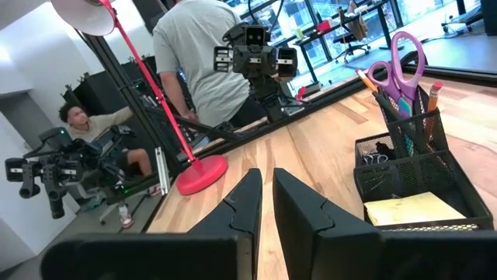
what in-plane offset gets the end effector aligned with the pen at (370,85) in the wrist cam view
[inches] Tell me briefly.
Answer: Jog 6.3 in to the right and 0.1 in up.
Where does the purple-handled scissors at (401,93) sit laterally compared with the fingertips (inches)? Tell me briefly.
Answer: It comes to 7.7 in to the right.
